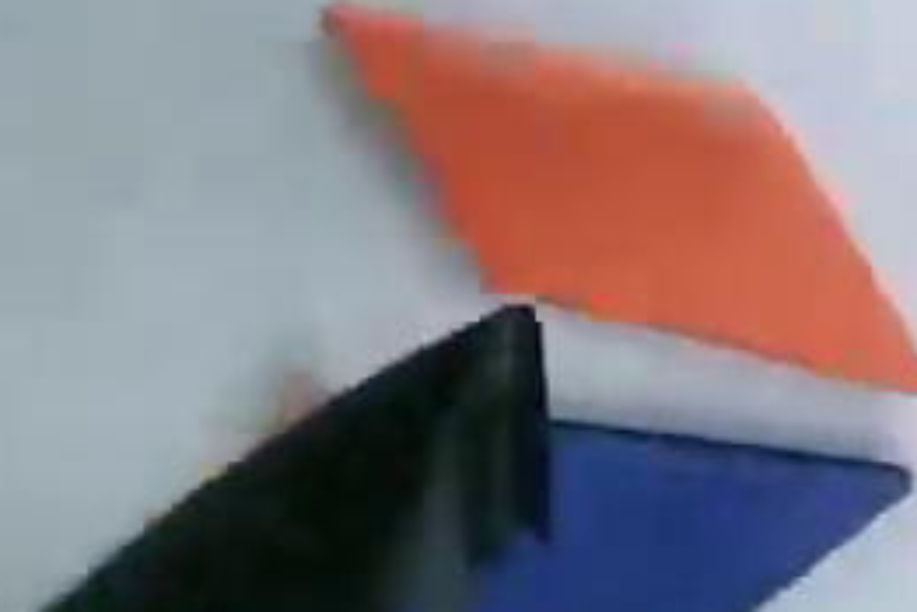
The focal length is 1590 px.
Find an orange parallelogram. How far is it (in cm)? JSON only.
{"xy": [628, 187], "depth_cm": 18.4}
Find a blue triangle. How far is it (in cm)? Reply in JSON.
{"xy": [628, 571], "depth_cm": 18.2}
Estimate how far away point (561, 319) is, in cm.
18.7
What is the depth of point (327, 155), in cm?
18.8
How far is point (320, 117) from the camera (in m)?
0.188
